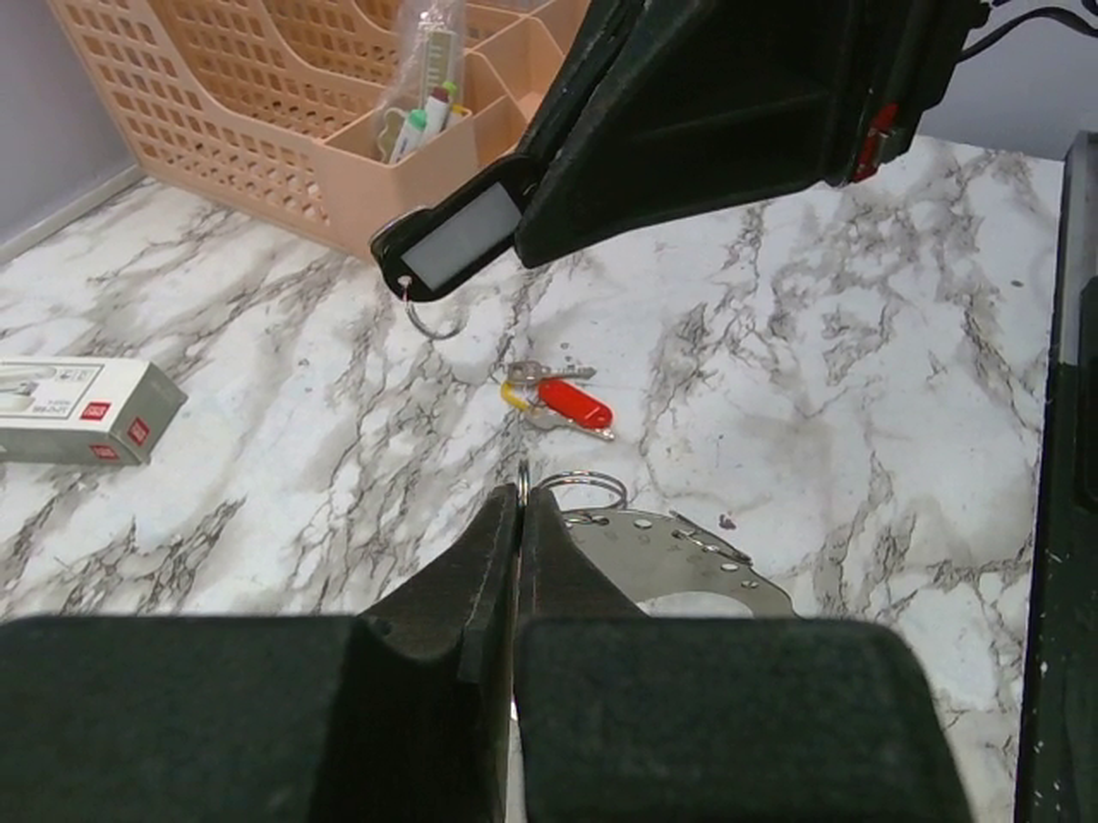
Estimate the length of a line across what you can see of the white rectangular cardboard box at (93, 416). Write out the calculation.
Real size: about 6.1 cm
Edges: (93, 359), (93, 463)
Size in the image = 463 - 359 = 104 px
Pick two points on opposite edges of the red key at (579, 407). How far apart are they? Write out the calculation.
Real size: about 5.0 cm
Edges: (539, 383), (610, 425)
Size in the image = sqrt((610 - 539)^2 + (425 - 383)^2) = 82 px
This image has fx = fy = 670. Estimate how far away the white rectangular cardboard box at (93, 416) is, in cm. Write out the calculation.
Distance from the camera = focal length * real size / size in the image = 670 * 6.1 / 104 = 39.3 cm
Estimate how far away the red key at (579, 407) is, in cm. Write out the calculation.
Distance from the camera = focal length * real size / size in the image = 670 * 5.0 / 82 = 40.9 cm
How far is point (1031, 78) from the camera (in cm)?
54.0
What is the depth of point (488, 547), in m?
0.11
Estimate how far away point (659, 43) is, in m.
0.14
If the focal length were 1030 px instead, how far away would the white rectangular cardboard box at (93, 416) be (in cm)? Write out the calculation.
Distance from the camera = focal length * real size / size in the image = 1030 * 6.1 / 104 = 60.4 cm
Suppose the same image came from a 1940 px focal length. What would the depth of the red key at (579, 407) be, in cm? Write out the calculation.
Distance from the camera = focal length * real size / size in the image = 1940 * 5.0 / 82 = 118.3 cm
